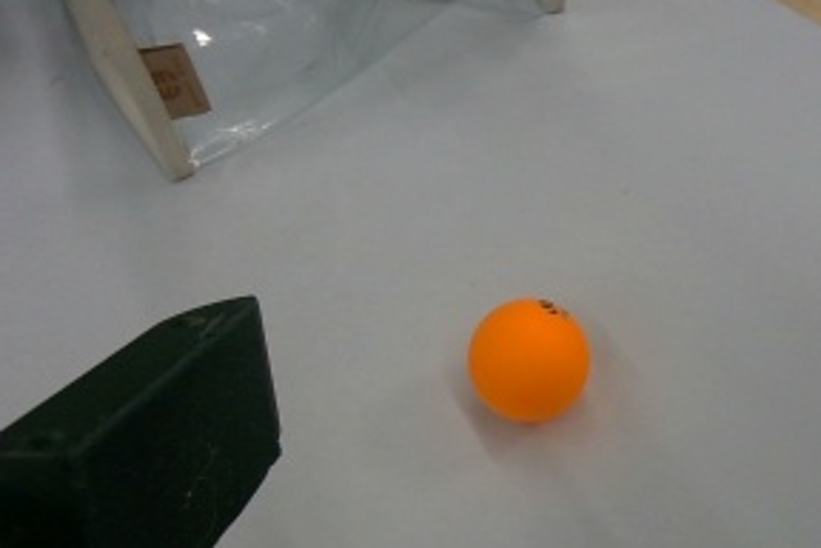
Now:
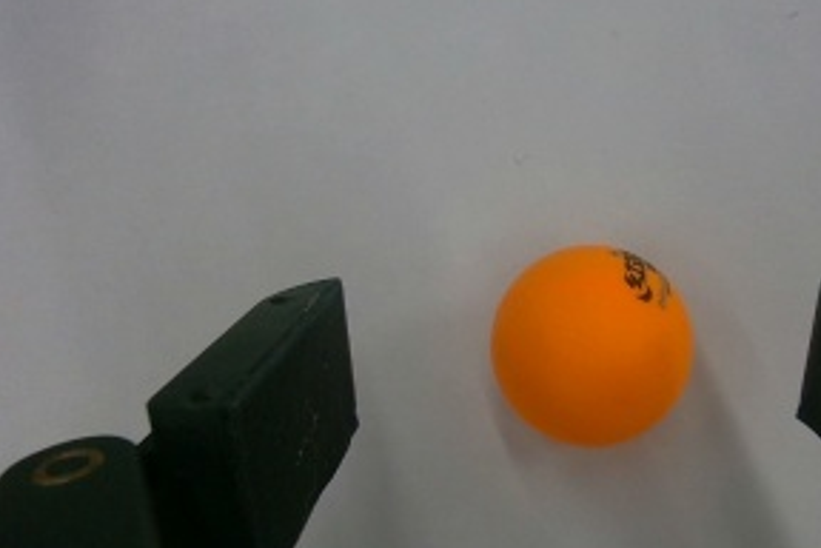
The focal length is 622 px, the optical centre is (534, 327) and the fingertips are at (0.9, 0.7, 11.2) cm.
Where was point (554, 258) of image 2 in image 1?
[504, 307]
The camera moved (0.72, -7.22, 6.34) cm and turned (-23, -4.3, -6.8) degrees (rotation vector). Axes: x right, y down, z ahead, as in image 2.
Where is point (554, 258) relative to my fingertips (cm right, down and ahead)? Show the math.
Same point in image 1: (504, 307)
Lens distortion: small
With the camera's turn undone = (504, 307) rotated by (23, 4.3, 6.8) degrees = (569, 39)
Disparity in y = 39 − 258 = -219 px
Pixels from centre = 39 − 327 = -288 px
Depth = (focal length × move down − pixels from centre × move ahead) / disparity = (622 × (-7.22) − (-288) × 6.34) / (-219) = (-4490.84 − (-1825.92)) / (-219) = -2664.92 / (-219) = 12.2 cm
Right of the camera = (x − centre x) × depth / focal length = (554 − 534) × 12.2 / 622 = 0.4 cm
Down from the camera = (y − centre y) × depth / focal length = (258 − 327) × 12.2 / 622 = -1.4 cm
Offset = (right, down, depth) − fingertips = (0.4, -1.4, 12.2) − (0.9, 0.7, 11.2) = (-0.5, -2.1, 1.0) cm
Would closing now pinch that exact spot? maybe
